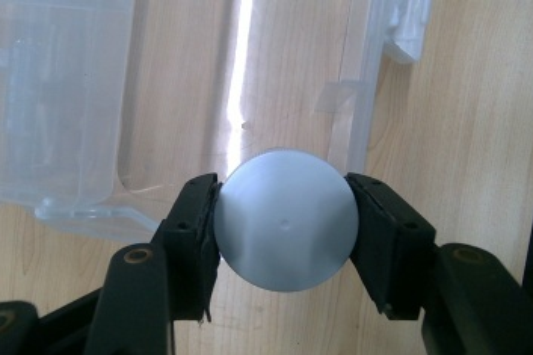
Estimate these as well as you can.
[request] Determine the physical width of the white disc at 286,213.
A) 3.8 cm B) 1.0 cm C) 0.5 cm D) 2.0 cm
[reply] A
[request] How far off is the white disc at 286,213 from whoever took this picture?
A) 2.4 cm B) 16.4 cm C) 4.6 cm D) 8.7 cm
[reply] D
